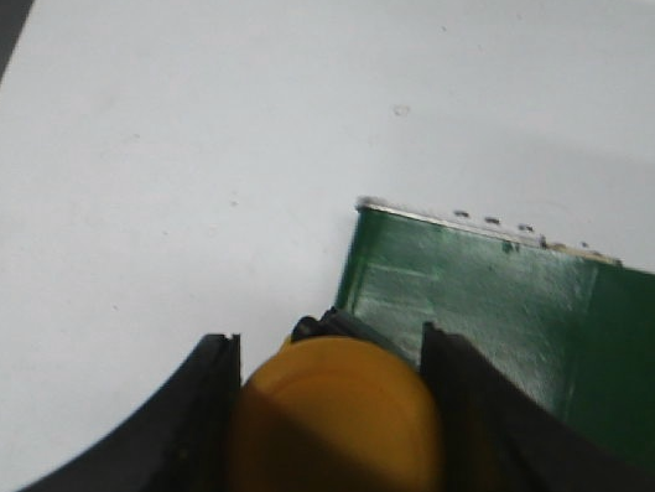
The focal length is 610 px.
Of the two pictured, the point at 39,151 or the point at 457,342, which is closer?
the point at 457,342

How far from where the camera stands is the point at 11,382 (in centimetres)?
32.9

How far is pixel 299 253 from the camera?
13.06 inches

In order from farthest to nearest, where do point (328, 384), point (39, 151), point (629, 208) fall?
point (39, 151)
point (629, 208)
point (328, 384)

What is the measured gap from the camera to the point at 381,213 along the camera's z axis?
0.262 m

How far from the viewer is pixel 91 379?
0.327 m

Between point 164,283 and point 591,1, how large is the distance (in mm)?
288

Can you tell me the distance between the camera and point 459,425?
10.1 cm

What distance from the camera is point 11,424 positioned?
32.5 centimetres

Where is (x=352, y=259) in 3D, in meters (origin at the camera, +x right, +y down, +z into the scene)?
(0.011, 0.006, 0.264)

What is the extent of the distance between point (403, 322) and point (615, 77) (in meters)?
0.198

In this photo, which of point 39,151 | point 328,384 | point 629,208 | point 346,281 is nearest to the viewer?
point 328,384

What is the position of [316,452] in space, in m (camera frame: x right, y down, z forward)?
(-0.002, 0.034, 0.102)

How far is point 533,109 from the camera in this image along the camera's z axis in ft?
1.106

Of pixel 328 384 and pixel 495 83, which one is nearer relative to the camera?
pixel 328 384

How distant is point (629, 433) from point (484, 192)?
0.139m

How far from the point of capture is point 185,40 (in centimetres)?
35.7

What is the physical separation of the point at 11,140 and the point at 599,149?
0.331 meters

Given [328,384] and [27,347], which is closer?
[328,384]

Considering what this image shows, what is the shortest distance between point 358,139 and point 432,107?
46 mm

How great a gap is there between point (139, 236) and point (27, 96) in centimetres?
11.0

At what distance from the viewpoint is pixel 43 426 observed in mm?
324

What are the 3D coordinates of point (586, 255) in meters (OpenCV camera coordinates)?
(0.108, 0.004, 0.256)
